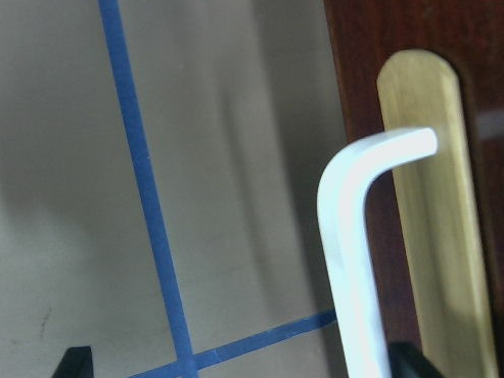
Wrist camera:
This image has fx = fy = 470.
delta to the white handle at pixel <344, 275> (gripper frame) = right by 3 centimetres, up by 3 centimetres and back by 1 centimetre
